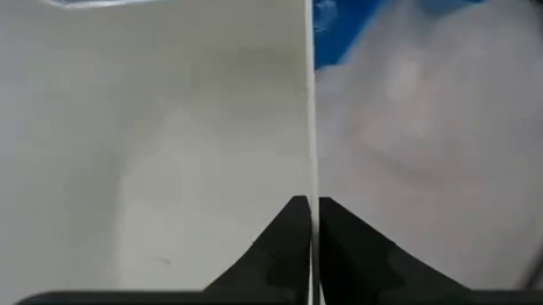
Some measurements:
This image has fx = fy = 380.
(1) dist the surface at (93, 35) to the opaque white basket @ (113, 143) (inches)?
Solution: Looks like 2.2in.
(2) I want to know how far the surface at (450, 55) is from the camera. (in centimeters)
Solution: It's about 44.3cm away.
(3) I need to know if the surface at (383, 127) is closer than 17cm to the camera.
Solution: No.
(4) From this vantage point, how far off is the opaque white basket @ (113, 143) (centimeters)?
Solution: Roughly 20.0cm.
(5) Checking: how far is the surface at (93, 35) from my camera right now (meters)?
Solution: Roughly 0.176m from the viewpoint.
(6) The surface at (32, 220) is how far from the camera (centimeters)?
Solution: Roughly 19.8cm from the viewpoint.
